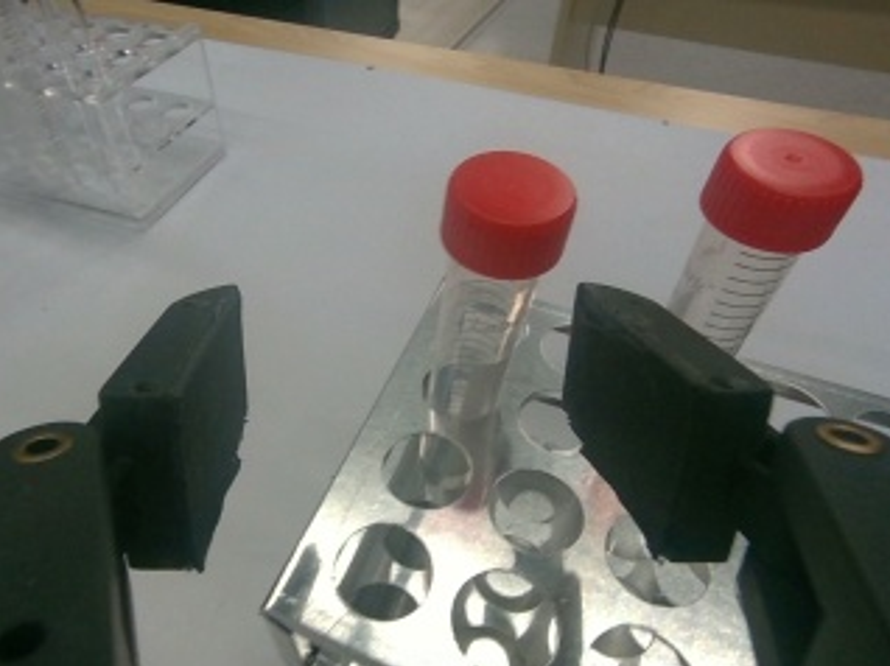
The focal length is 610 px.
Operator: Relative to the red-capped test tube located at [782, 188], is the camera's pointing error a leftward one?
Robot: yes
Operator: After the red-capped test tube and the red cap located at [510, 205] trade places, the red cap located at [510, 205] ends up on which side of where it started in the image, left or right?
Robot: right
